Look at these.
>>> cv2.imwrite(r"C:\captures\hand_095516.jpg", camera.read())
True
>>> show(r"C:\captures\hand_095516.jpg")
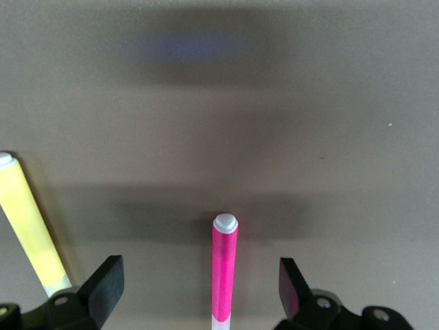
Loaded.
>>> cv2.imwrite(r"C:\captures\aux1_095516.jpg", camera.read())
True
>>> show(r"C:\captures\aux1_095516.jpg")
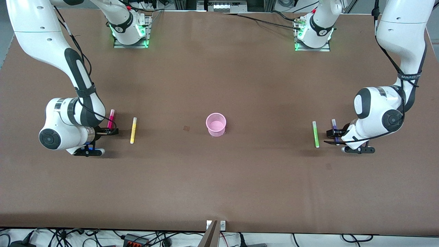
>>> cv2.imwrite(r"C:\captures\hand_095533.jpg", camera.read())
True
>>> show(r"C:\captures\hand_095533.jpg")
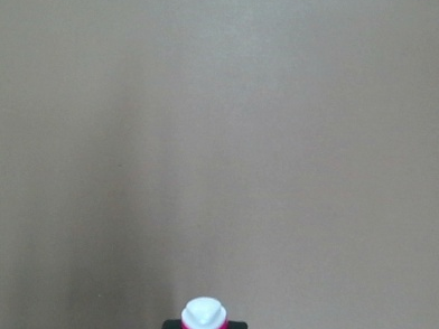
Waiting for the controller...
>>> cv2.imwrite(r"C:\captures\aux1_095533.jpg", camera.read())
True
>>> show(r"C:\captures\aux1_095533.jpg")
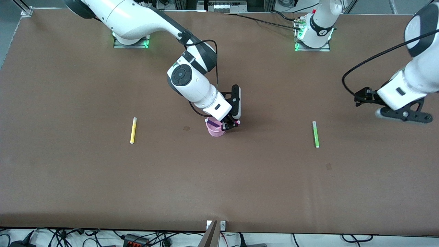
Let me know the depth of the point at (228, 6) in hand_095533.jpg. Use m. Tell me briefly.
About 0.444 m from the camera.
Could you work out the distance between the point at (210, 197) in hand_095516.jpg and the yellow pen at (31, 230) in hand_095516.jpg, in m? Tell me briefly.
Around 0.113 m, point to point.
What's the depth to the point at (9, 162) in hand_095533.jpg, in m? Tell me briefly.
Around 0.358 m.
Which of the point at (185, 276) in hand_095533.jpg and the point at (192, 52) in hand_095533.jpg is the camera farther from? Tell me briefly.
The point at (192, 52) in hand_095533.jpg is more distant.
